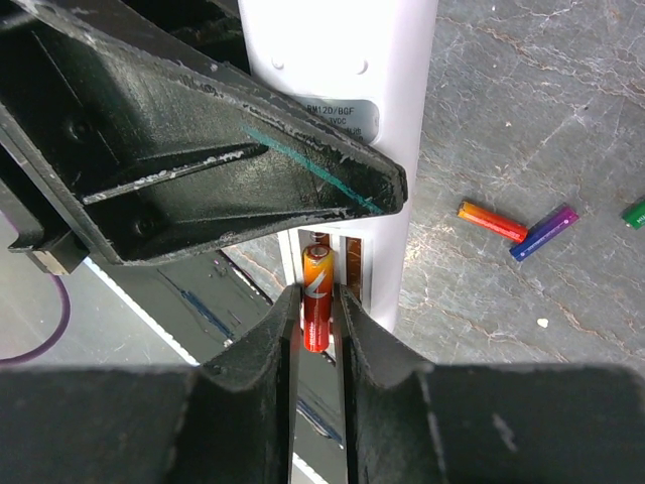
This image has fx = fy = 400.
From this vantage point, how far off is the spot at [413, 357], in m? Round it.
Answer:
~0.08 m
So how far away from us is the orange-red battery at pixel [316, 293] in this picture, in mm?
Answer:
~136 mm
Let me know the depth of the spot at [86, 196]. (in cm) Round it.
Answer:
~10 cm
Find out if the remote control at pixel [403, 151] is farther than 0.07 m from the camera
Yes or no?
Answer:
Yes
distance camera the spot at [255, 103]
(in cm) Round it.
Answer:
~9 cm
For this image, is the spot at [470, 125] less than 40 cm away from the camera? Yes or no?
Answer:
Yes
